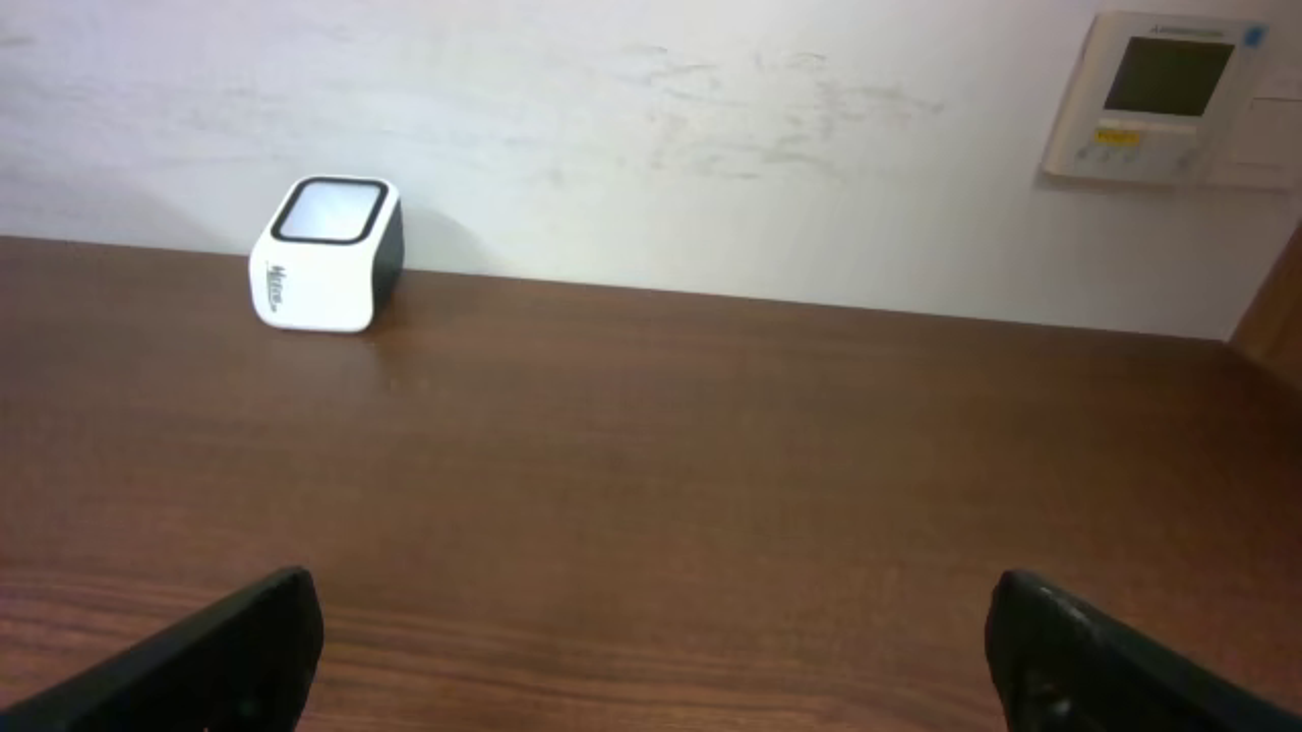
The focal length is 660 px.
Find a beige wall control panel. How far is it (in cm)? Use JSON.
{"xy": [1162, 96], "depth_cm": 52.2}
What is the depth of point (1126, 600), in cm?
32.9
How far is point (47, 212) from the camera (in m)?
0.615
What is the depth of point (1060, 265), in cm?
60.3
